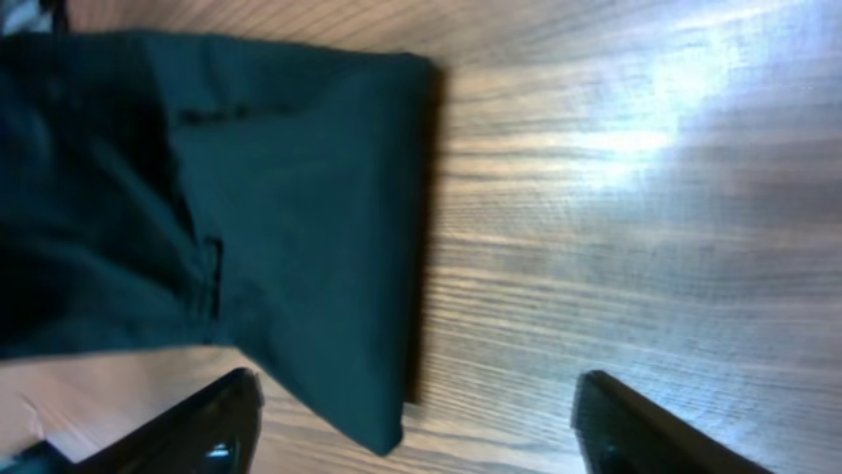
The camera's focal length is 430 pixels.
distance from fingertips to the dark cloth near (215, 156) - 0.22 m.
